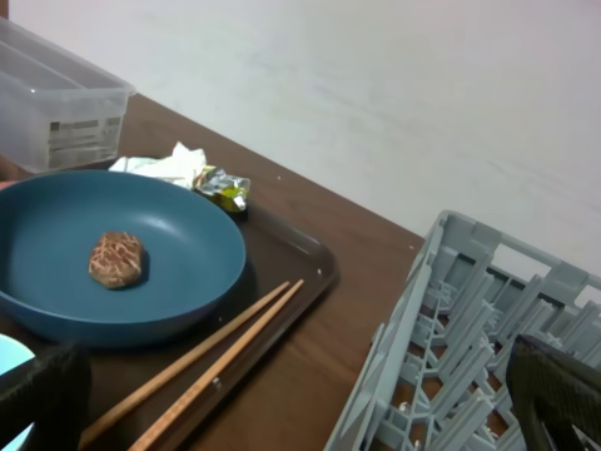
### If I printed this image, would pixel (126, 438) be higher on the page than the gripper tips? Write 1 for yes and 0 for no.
0.

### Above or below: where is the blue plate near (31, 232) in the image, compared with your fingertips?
The blue plate near (31, 232) appears above the fingertips in the image.

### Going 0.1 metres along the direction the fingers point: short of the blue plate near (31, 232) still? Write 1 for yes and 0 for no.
1

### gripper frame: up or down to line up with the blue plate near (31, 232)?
The gripper should go down.

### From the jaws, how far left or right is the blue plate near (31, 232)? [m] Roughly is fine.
It comes to 0.23 metres to the left.

